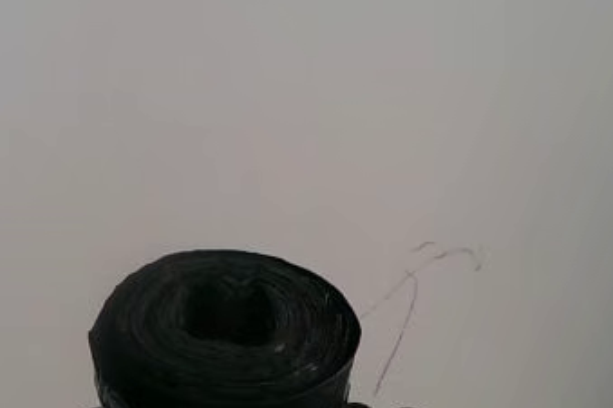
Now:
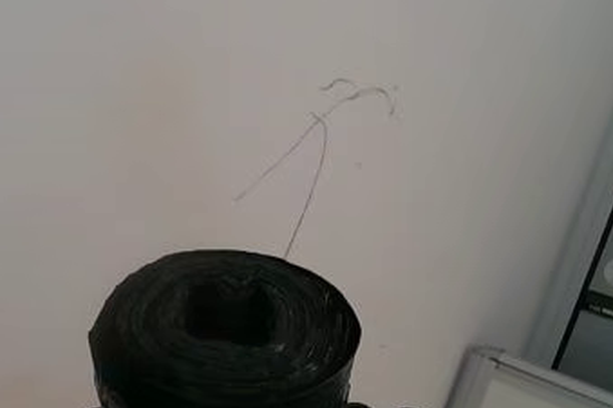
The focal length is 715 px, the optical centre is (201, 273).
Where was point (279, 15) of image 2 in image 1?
[374, 196]
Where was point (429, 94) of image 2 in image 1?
[514, 254]
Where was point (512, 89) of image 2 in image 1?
[603, 248]
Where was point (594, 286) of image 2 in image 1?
out of view
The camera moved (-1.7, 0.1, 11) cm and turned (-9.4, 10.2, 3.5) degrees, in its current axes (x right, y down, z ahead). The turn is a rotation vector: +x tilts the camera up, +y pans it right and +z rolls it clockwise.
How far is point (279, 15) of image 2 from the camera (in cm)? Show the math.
In image 1: (374, 196)
Lens distortion: small
With the camera's turn undone = (374, 196) rotated by (9.4, -10.2, -3.5) degrees = (238, 71)
Disparity in y = 71 − 15 = 56 px
Pixels from centre = 71 − 273 = -202 px
Depth = (focal length × move down − pixels from centre × move ahead) ÷ disparity = (715 × 0.1 − (-202) × 11) ÷ 56 = (71.5 − (-2222)) ÷ 56 = 2293.5 ÷ 56 = 41.0 cm
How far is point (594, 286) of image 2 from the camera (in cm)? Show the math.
In image 1: out of view, so can't triangulate
Depth by eye ≈ 91.7 cm
